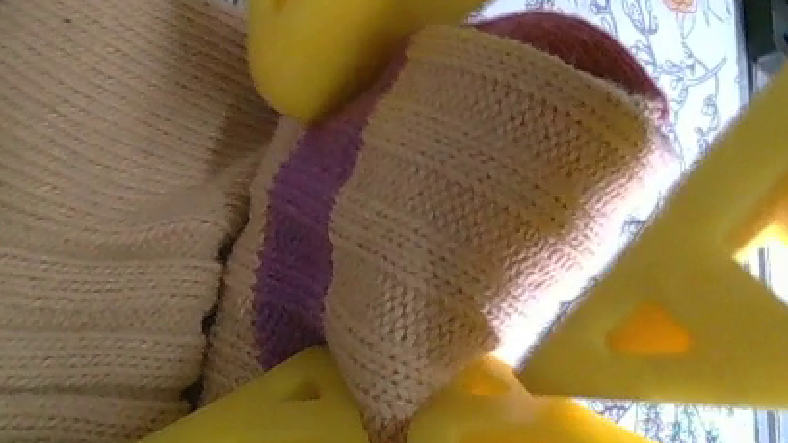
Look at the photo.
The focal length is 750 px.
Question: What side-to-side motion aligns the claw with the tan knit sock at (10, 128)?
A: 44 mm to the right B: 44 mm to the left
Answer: B: 44 mm to the left

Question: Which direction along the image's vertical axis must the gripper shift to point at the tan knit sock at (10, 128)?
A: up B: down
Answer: A: up

